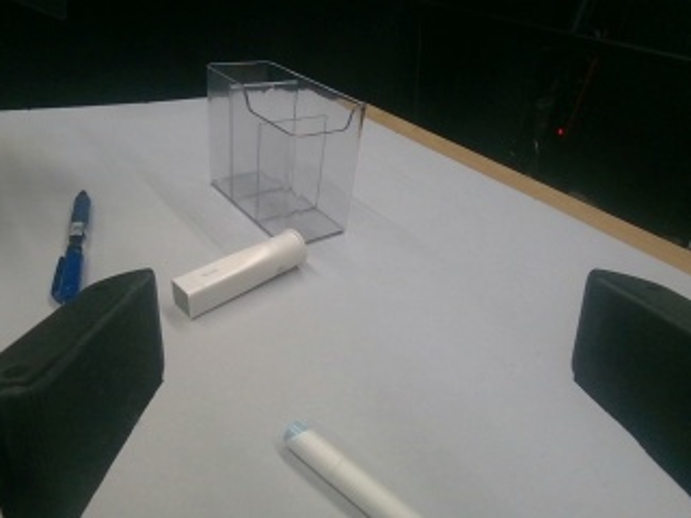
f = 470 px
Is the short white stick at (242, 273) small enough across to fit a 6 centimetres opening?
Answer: Yep.
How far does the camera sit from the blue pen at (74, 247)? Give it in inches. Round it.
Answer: I'd estimate 12 inches.
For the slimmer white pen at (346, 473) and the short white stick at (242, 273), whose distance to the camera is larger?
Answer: My answer is the short white stick.
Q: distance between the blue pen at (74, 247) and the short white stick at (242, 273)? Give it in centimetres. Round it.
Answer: Somewhere around 11 centimetres.
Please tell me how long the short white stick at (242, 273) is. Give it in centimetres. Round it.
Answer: Around 9 centimetres long.
